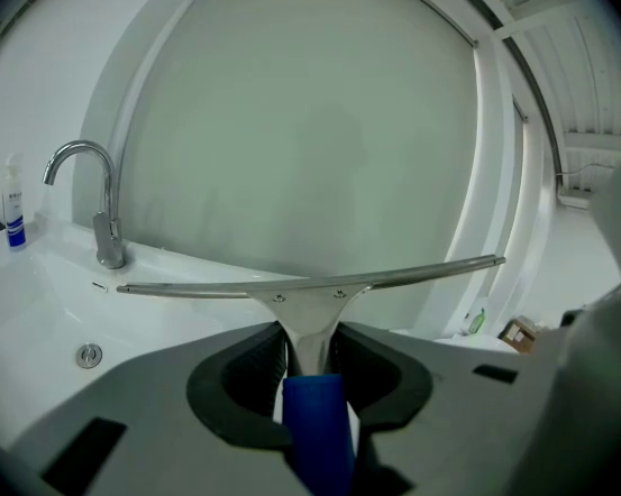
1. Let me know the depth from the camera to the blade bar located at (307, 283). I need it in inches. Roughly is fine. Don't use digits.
five inches
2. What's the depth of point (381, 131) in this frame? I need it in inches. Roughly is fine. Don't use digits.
twenty-one inches
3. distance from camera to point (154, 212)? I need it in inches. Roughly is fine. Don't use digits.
eighteen inches
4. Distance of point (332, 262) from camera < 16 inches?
no
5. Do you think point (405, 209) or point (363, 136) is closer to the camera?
point (363, 136)
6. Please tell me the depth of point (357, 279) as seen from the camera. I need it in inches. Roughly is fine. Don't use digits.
five inches
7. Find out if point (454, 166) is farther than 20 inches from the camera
yes
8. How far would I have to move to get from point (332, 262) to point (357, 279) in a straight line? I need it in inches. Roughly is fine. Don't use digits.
twenty-one inches
